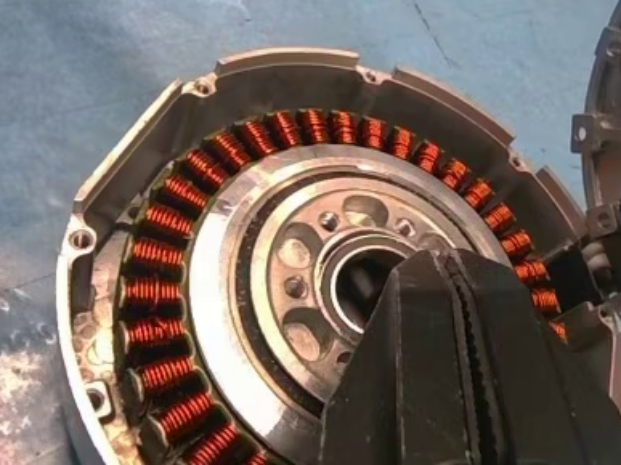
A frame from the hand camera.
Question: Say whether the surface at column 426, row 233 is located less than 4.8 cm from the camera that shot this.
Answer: nope

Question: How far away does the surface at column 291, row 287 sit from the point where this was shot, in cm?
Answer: The surface at column 291, row 287 has a depth from the camera of 10.7 cm.

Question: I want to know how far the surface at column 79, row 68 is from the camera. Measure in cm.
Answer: The surface at column 79, row 68 is at a depth of 14.5 cm.

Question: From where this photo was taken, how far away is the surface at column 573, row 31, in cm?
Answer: The depth of the surface at column 573, row 31 is 21.4 cm.

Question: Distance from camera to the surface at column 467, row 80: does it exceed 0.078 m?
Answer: yep

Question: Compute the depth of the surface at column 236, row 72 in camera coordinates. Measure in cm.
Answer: The camera is separated from the surface at column 236, row 72 by 11.5 cm.

